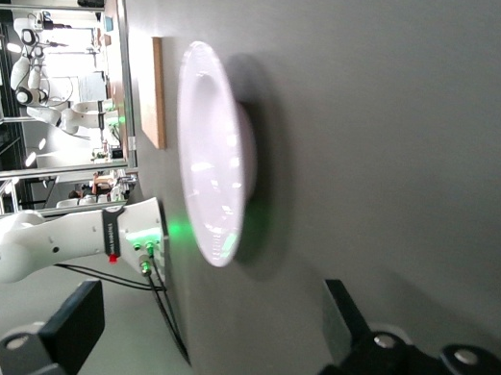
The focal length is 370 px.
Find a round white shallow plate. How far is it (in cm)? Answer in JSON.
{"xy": [214, 133], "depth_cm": 40.2}
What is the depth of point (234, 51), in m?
0.36
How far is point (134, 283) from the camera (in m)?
1.02
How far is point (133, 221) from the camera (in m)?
0.91
